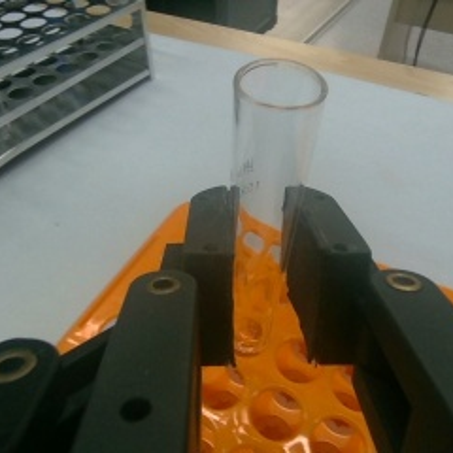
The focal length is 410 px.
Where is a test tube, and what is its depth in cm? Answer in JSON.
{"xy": [278, 87], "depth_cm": 7.8}
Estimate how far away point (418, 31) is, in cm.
137.8
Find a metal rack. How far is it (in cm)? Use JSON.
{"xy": [65, 74], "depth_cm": 32.4}
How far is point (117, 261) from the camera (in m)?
0.251
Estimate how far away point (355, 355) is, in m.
0.081
